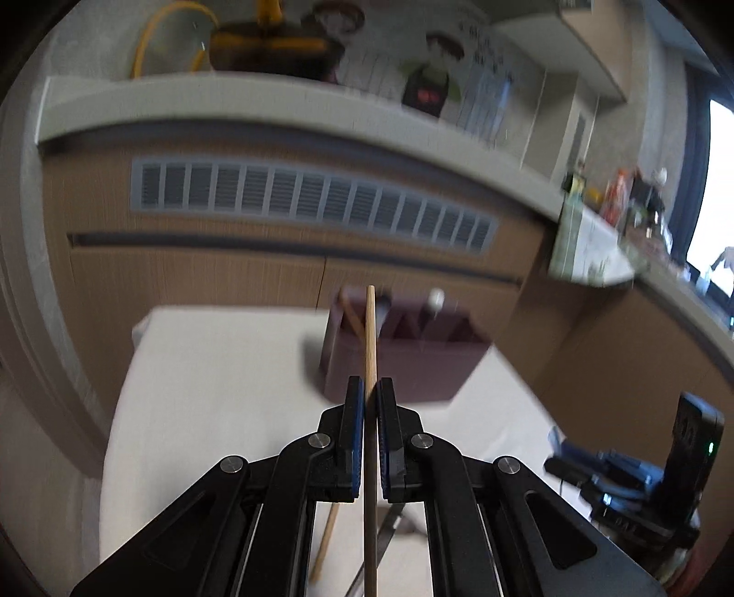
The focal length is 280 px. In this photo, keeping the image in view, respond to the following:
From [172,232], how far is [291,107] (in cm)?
23.5

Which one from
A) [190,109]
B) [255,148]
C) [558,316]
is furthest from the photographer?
[558,316]

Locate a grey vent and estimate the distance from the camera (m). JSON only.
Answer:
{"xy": [312, 202], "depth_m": 0.365}

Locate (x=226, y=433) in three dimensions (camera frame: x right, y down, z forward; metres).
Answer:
(-0.146, 0.127, 0.245)

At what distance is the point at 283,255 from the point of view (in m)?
0.407

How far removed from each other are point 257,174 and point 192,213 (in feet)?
0.348

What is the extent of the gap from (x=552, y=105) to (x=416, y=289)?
1139mm

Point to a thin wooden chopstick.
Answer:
[370,330]

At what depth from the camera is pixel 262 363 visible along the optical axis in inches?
13.45

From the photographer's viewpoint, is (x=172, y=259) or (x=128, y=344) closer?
(x=172, y=259)

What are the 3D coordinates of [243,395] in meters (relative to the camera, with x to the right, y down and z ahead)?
(-0.142, 0.098, 0.292)

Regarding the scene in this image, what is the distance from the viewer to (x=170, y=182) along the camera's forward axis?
0.281 m

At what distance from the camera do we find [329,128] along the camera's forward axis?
0.293m

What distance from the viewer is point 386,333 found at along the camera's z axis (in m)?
0.368

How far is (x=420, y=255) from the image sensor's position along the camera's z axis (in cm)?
46.7

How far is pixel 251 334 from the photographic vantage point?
37.9 centimetres

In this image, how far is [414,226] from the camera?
0.433m

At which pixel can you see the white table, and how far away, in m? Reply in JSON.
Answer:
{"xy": [206, 390], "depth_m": 0.279}

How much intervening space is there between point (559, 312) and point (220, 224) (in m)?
0.881

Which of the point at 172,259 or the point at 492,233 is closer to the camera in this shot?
the point at 172,259
